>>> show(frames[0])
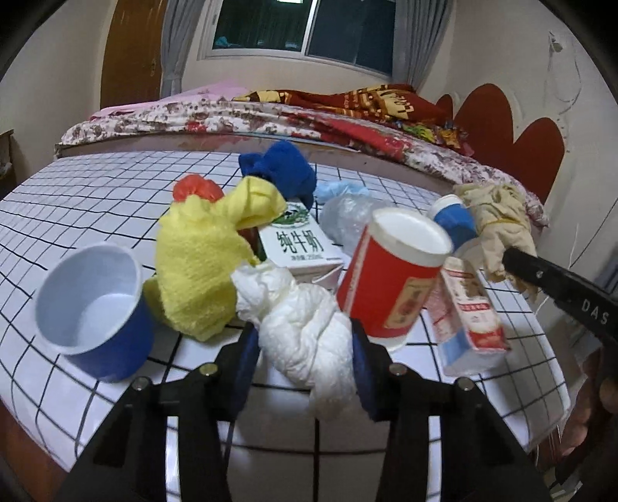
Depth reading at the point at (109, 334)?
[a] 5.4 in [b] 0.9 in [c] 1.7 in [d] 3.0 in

[d] 3.0 in

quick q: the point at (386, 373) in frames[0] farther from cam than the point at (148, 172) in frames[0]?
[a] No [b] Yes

[a] No

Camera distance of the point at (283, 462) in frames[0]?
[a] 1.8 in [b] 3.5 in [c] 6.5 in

[b] 3.5 in

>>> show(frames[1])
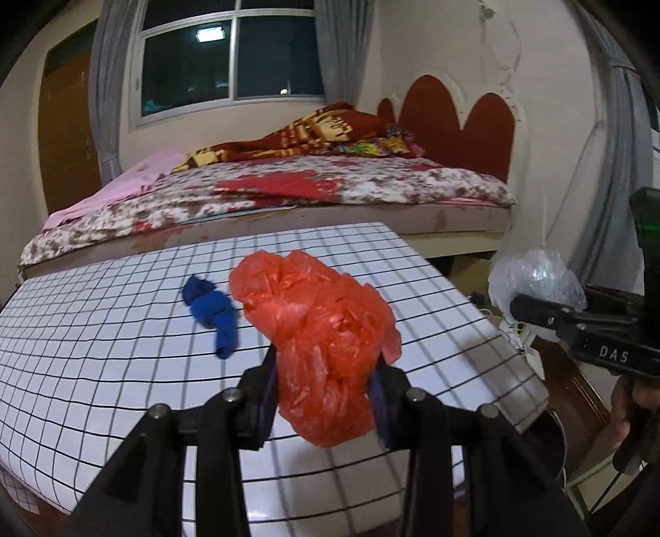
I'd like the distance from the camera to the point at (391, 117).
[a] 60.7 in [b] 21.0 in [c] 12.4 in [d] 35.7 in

[a] 60.7 in

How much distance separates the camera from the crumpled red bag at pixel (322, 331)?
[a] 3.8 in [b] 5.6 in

[a] 3.8 in

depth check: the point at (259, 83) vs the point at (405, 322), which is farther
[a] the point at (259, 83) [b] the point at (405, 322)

[a] the point at (259, 83)

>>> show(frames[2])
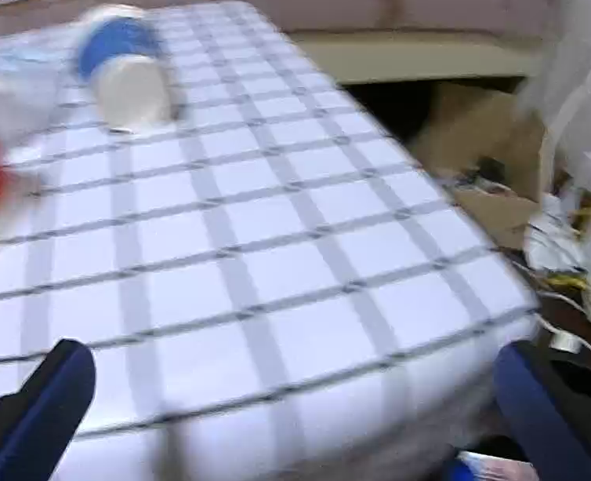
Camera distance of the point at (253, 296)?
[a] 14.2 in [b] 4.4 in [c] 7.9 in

[c] 7.9 in

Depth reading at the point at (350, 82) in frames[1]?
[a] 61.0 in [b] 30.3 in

[a] 61.0 in

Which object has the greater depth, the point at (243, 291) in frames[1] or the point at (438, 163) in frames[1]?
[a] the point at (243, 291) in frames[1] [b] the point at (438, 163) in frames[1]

[b] the point at (438, 163) in frames[1]

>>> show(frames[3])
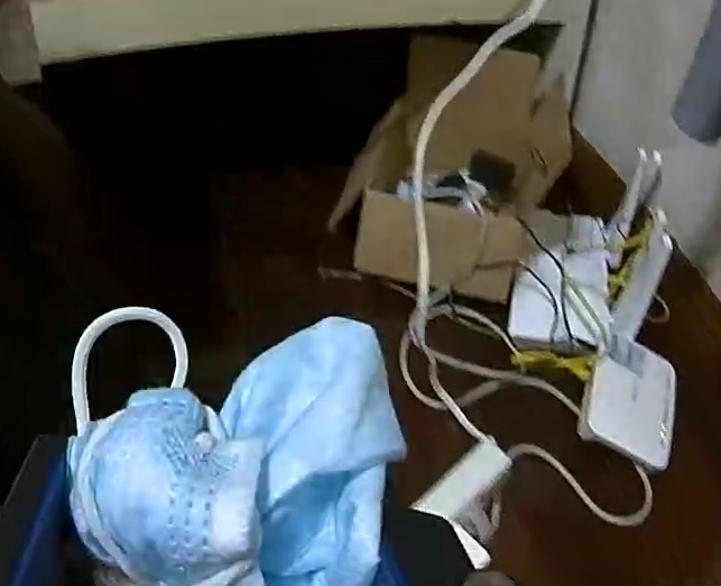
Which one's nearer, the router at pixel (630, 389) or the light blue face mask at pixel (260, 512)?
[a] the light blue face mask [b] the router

[a] the light blue face mask

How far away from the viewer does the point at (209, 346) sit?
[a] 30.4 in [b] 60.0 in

[a] 30.4 in

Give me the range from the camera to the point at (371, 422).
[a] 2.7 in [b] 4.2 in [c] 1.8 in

[b] 4.2 in

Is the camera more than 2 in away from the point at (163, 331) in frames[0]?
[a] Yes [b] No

[a] Yes

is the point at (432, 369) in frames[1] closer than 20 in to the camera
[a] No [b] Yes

[b] Yes

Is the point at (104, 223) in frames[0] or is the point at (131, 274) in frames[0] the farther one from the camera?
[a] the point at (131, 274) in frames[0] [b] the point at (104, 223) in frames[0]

[b] the point at (104, 223) in frames[0]

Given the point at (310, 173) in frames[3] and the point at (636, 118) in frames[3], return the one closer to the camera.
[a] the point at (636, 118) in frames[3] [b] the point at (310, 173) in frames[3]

[a] the point at (636, 118) in frames[3]

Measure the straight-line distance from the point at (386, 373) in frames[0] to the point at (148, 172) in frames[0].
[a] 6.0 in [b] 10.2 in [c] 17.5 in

[c] 17.5 in

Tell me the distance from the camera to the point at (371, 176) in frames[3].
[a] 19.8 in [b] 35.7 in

[b] 35.7 in

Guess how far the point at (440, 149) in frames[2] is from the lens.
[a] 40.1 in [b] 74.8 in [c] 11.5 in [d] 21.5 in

[a] 40.1 in

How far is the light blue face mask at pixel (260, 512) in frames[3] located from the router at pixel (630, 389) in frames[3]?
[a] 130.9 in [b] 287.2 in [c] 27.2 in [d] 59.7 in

[c] 27.2 in

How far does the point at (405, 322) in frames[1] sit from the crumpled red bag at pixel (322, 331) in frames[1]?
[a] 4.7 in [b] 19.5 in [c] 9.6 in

[c] 9.6 in

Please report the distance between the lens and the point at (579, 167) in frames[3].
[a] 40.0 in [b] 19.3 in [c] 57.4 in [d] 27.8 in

[a] 40.0 in

